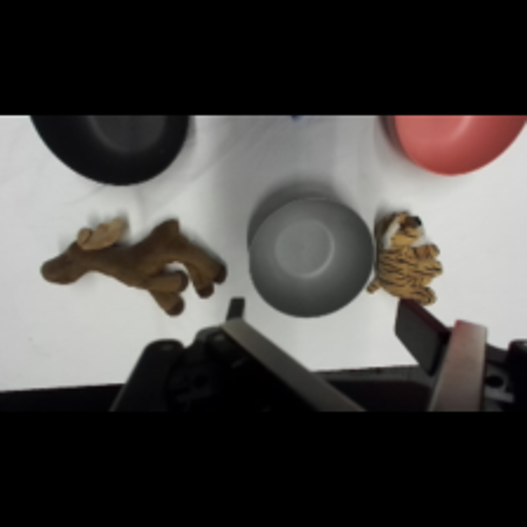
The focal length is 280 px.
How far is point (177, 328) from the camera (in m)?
0.47
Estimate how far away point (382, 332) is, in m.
0.50
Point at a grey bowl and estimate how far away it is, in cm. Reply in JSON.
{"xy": [311, 257], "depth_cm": 44.3}
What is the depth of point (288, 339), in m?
0.49
